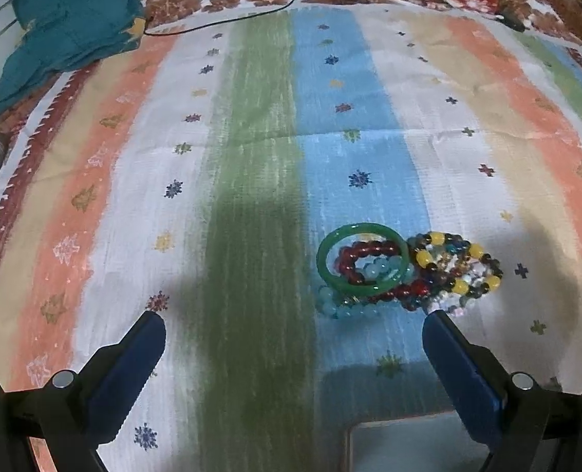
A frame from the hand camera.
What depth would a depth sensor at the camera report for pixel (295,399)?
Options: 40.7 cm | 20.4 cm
20.4 cm
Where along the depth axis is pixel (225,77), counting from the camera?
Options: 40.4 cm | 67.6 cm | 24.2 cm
40.4 cm
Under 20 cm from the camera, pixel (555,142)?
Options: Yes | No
No
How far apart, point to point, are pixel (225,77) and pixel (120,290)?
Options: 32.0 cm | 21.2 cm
32.0 cm
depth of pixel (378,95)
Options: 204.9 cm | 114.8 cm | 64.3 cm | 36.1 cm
36.1 cm
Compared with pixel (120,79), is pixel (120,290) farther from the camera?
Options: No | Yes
No
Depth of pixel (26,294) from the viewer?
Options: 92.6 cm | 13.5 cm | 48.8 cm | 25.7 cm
25.7 cm
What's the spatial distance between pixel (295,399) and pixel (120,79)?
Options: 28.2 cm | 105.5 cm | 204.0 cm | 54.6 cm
54.6 cm
